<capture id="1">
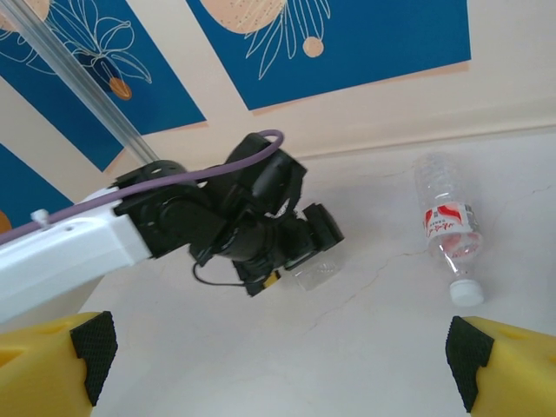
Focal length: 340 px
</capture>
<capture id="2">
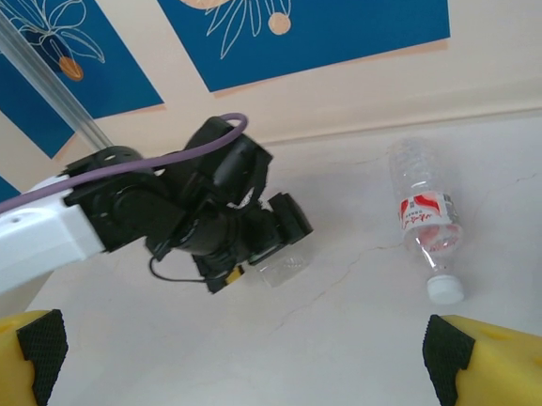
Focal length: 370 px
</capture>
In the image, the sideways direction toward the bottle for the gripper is right.
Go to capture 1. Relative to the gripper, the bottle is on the right.
